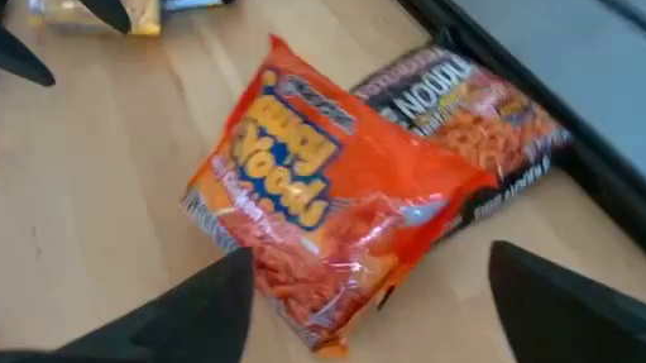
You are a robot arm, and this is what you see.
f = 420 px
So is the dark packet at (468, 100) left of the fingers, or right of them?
right

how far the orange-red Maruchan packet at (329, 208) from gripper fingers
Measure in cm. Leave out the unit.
8.0

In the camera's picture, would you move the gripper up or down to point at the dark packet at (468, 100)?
up

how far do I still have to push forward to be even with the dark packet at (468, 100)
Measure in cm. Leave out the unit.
14.0

